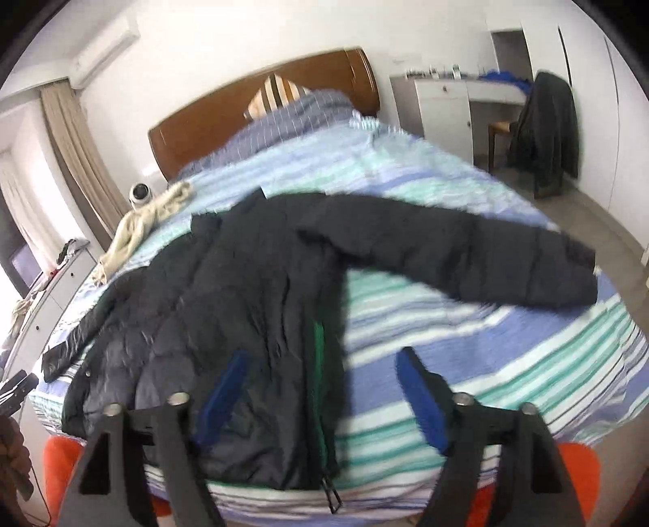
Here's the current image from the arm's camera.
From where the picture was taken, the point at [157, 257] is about 22.1 inches away.
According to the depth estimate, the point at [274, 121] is 52.9 inches from the camera.
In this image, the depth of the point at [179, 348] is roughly 9.8 inches.
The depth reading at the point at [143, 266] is 22.3 inches.
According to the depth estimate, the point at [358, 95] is 56.3 inches from the camera.
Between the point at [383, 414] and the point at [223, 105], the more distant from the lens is the point at [223, 105].
